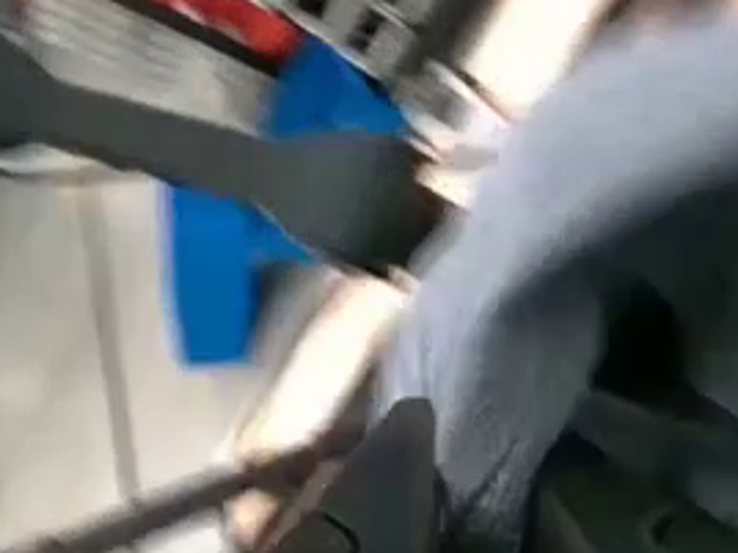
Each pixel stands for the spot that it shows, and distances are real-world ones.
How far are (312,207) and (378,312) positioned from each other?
0.197 metres

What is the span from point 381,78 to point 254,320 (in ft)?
2.540

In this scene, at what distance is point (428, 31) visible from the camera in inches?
87.71

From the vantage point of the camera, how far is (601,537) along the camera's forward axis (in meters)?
0.068

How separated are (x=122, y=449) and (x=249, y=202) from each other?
294.4cm

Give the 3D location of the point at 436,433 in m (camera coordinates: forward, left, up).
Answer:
(0.090, -0.007, -0.016)

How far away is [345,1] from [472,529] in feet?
7.311

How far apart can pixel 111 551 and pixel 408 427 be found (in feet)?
1.929

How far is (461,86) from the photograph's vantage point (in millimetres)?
670

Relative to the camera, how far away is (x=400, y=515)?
72 mm

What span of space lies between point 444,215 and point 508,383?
0.488 m

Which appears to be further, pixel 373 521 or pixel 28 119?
pixel 28 119

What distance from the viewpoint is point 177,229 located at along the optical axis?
8.041 ft

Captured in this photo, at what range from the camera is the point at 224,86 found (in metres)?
2.768

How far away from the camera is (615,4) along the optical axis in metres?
0.577

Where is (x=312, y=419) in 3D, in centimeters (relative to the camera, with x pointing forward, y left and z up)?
(71.6, 4.5, -11.5)

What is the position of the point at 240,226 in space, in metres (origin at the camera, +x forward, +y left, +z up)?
(2.501, 0.359, 0.139)

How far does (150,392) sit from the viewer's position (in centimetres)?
322.8

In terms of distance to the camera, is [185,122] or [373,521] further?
[185,122]

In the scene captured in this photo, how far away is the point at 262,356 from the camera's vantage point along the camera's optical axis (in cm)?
258.2

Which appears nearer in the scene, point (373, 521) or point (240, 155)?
point (373, 521)
